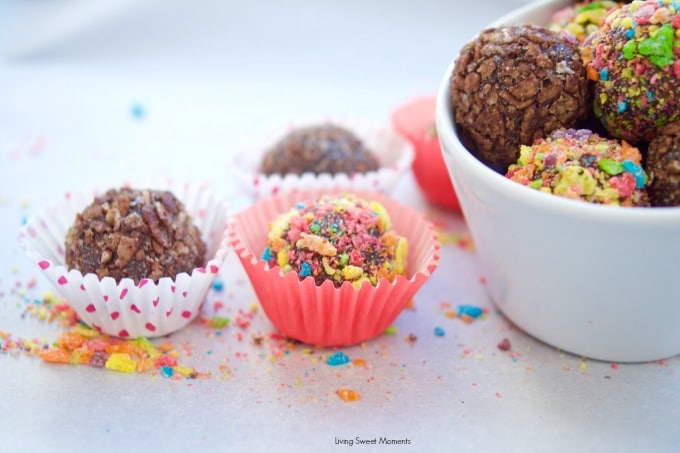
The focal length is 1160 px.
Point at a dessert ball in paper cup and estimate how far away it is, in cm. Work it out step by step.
Pixel: (137, 290)
Edges: (37, 264), (225, 254)
Size in the image = √((225 − 37)² + (264 − 254)²) = 188 px
Actual size ≈ 4.4 cm
Depth = focal length × actual size ÷ size in the image = 1160 × 4.4 ÷ 188 = 27.1 cm
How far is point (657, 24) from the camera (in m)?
0.248
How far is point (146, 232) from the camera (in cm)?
26.8
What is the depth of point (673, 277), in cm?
24.1
